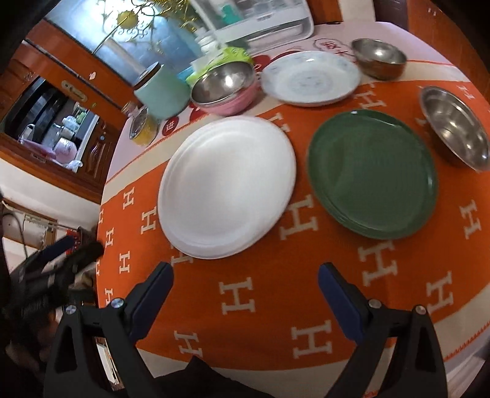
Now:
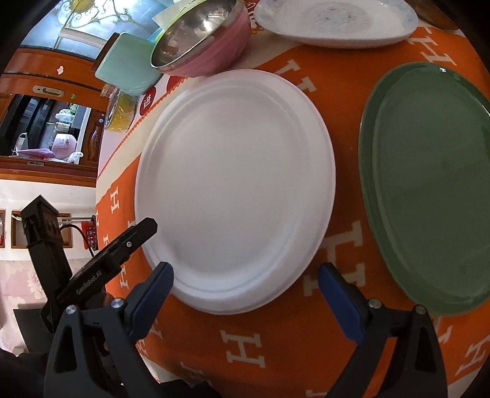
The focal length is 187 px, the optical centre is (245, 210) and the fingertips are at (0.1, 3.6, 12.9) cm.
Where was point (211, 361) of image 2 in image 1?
[206, 319]
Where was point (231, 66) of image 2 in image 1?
[241, 112]
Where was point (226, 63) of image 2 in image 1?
[239, 110]
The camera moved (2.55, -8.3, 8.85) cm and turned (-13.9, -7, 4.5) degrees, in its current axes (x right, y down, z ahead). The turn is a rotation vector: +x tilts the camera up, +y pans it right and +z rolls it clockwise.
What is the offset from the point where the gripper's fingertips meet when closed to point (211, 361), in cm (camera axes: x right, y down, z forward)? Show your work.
Match in image 1: (206, 319)
Lens distortion: too large to triangulate
Depth by eye ≈ 16.5 cm
Right of the camera ≈ -4.1 cm
Down from the camera ≈ 17.7 cm
From the fingertips = (right, down, depth) - fingertips = (-4.1, 17.7, 16.5) - (0.1, 3.6, 12.9) = (-4.2, 14.1, 3.6) cm
Between the fingers? no
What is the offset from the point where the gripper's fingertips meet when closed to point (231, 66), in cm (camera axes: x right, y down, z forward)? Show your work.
Match in image 1: (241, 112)
Lens distortion: large, but it has little effect on this depth
With the camera's turn undone = (241, 112) rotated by (13.9, 7, -4.5) degrees = (254, 44)
Parallax in x = 254 - 231 = 23 px
Pixels from centre = 254 - 245 = 9 px
Depth = (focal length * move right - pixels from centre * move ahead) / parallax = (187 * 2.55 - 9 * 8.85) / 23 = (476.85 - 79.65) / 23 = 397.2 / 23 = 17.3 cm
Right of the camera ≈ -1.7 cm
Down from the camera ≈ -17.1 cm
From the fingertips = (right, down, depth) - fingertips = (-1.7, -17.1, 17.3) - (0.1, 3.6, 12.9) = (-1.8, -20.7, 4.4) cm
Between the fingers? no
